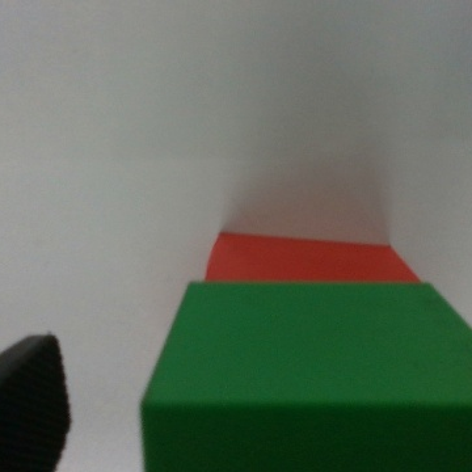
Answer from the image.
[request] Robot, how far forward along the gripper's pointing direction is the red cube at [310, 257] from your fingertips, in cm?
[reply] 4
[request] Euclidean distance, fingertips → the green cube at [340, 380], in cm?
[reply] 4
